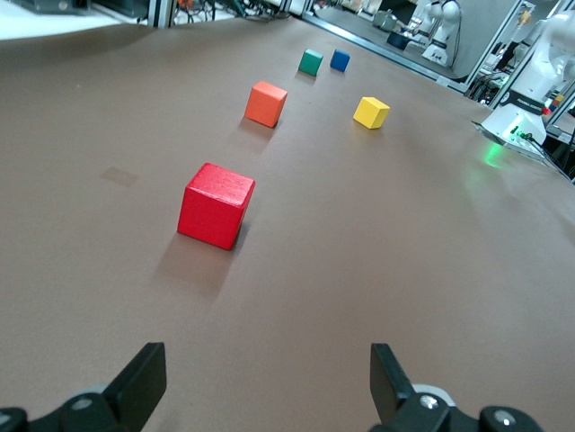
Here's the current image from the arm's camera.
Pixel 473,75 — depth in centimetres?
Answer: In camera coordinates, pixel 473,75 has a depth of 229.3 cm.
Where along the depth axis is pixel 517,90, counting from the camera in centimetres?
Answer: In this image, the depth of pixel 517,90 is roughly 111.5 cm.
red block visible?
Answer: yes
